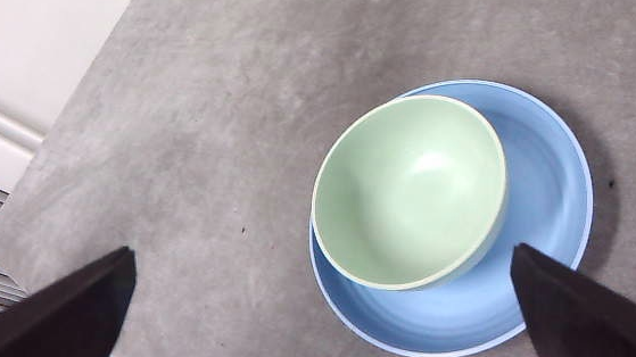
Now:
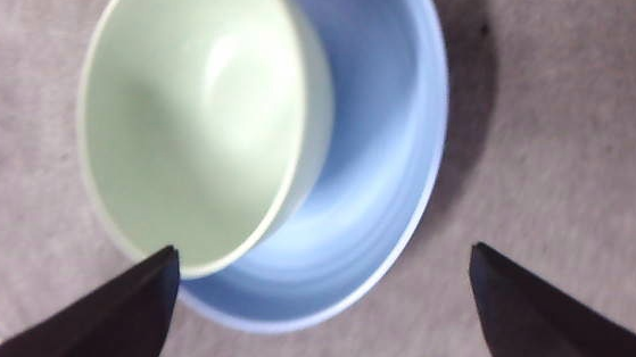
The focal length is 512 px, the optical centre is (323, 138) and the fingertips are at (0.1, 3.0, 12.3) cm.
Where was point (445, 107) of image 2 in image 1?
[589, 218]
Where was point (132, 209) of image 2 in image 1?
[337, 251]
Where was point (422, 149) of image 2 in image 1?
[567, 244]
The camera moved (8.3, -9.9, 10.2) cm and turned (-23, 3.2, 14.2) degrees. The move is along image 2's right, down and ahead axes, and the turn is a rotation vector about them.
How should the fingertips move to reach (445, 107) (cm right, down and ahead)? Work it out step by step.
In image 1: (589, 218)
Lens distortion: small
With the camera's turn undone = (589, 218) rotated by (23, -3.2, -14.2) degrees = (550, -55)
Disparity in y = -55 - 107 = -162 px
Pixels from centre = -55 - 138 = -193 px
Depth = (focal length * move down - pixels from centre * move ahead) / disparity = (512 * (-9.9) - (-193) * 10.2) / (-162) = (-5068.8 - (-1968.6)) / (-162) = -3100.2 / (-162) = 19.1 cm
Right of the camera = (x - centre x) * depth / focal length = (445 - 323) * 19.1 / 512 = 4.6 cm
Down from the camera = (y - centre y) * depth / focal length = (107 - 138) * 19.1 / 512 = -1.2 cm
From the fingertips = (right, down, depth) - fingertips = (4.6, -1.2, 19.1) - (0.1, 3.0, 12.3) = (4.5, -4.2, 6.8) cm
Would closing now pinch that exact spot? no
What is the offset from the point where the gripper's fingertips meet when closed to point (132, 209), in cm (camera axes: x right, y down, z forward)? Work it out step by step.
In image 1: (337, 251)
Lens distortion: small
With the camera's turn undone = (337, 251) rotated by (23, -3.2, -14.2) degrees = (310, 41)
Disparity in x = 310 - 132 = 178 px
Pixels from centre = 310 - 323 = -13 px
Depth = (focal length * move right - pixels from centre * move ahead) / disparity = (512 * 8.3 - (-13) * 10.2) / 178 = (4249.6 - (-132.6)) / 178 = 4382.2 / 178 = 24.6 cm
Right of the camera = (x - centre x) * depth / focal length = (132 - 323) * 24.6 / 512 = -9.2 cm
Down from the camera = (y - centre y) * depth / focal length = (209 - 138) * 24.6 / 512 = 3.4 cm
From the fingertips = (right, down, depth) - fingertips = (-9.2, 3.4, 24.6) - (0.1, 3.0, 12.3) = (-9.3, 0.4, 12.3) cm
Would closing now pinch that exact spot? no
